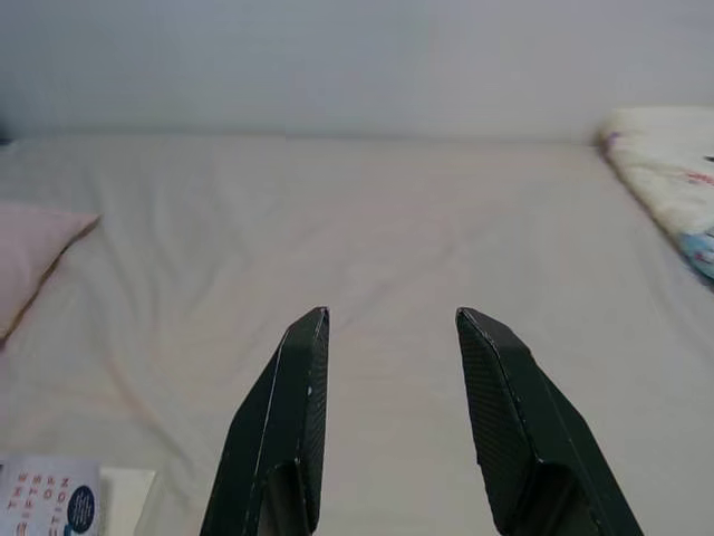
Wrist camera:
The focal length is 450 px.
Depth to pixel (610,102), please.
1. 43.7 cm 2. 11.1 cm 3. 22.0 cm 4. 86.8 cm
4.

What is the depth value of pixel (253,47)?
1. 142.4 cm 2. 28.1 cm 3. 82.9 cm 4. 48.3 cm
3.

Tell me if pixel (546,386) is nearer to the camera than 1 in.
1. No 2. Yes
1.

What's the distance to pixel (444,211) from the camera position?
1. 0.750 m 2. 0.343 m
1.

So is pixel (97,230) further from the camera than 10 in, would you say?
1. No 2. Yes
2.

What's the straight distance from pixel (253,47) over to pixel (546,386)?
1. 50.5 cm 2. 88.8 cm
2.

